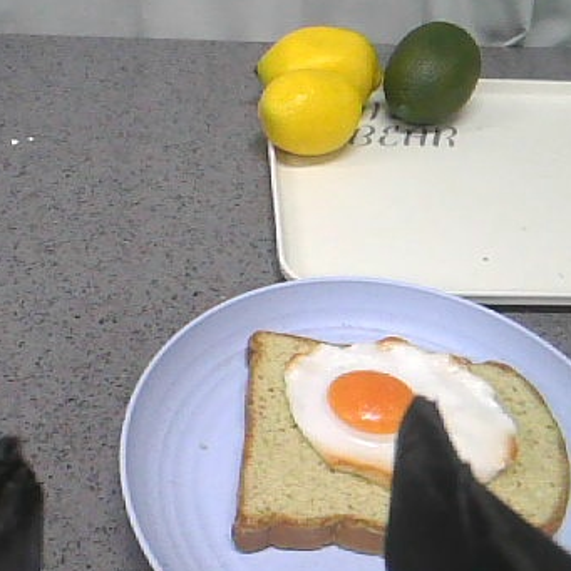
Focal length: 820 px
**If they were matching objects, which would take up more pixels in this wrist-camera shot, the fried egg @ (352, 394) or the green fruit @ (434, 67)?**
the fried egg

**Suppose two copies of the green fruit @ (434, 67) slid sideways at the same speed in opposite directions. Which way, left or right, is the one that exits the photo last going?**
left

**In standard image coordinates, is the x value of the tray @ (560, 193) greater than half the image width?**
yes

